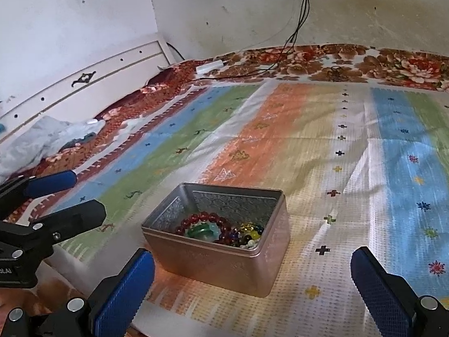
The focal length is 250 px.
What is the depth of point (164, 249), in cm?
25.1
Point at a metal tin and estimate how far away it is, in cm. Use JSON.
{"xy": [249, 271], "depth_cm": 21.5}
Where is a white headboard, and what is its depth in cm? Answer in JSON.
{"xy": [77, 98], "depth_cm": 87.0}
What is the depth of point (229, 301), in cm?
23.8
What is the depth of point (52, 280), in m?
0.19
